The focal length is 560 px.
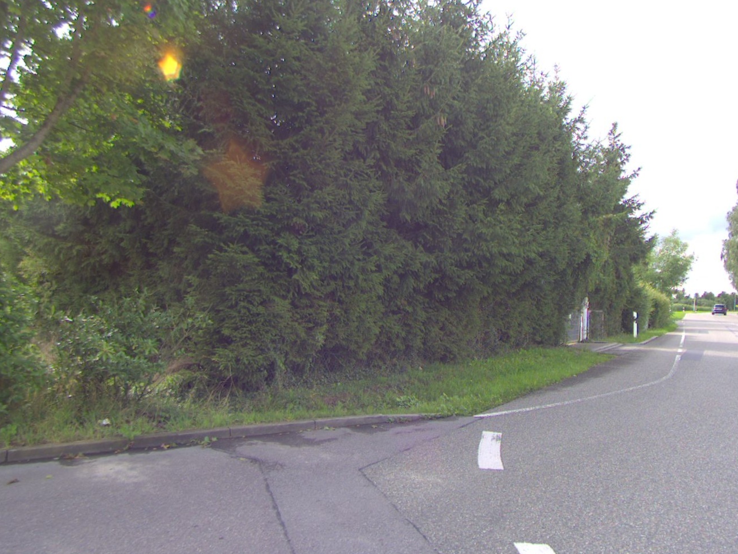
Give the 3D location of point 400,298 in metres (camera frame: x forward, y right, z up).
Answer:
(10.08, 0.56, -0.38)

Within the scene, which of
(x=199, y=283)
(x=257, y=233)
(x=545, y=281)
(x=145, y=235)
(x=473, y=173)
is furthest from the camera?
(x=545, y=281)

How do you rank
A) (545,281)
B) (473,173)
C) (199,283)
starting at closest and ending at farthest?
(199,283) < (473,173) < (545,281)

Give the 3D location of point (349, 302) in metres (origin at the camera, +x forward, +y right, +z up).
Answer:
(8.49, -0.31, -0.38)

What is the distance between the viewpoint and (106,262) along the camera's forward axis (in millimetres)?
10958

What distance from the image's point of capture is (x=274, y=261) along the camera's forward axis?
7498 millimetres

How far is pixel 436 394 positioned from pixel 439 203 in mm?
3102

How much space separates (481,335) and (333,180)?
23.9ft

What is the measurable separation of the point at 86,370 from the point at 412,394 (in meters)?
4.87

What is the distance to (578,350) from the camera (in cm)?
1665

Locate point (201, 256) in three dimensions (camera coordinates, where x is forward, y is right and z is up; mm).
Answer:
(6946, -2094, 240)

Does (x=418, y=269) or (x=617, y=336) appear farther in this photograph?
(x=617, y=336)

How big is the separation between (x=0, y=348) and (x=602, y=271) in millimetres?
22176

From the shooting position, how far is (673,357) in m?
15.4

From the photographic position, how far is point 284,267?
26.2 ft

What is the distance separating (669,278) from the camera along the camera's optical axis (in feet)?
133

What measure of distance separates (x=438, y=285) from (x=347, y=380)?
3068mm

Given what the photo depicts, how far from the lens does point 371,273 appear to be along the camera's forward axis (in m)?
8.80

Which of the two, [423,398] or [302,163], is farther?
[423,398]

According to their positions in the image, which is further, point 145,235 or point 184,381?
point 145,235

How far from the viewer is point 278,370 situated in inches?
310

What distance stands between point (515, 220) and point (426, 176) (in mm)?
4218

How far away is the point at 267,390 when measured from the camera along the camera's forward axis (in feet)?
24.2
